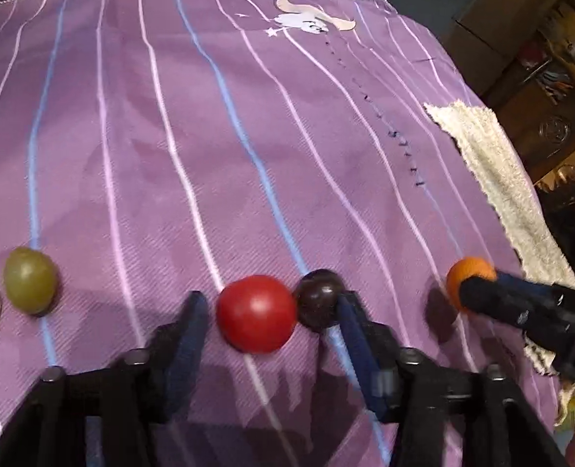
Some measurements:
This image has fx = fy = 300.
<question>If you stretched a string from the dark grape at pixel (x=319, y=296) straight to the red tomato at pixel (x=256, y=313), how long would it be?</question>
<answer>3.1 cm</answer>
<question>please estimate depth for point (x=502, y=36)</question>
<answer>95.8 cm</answer>
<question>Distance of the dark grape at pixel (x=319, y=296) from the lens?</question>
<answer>12.4 cm</answer>
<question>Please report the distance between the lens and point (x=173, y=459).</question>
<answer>8.8 cm</answer>
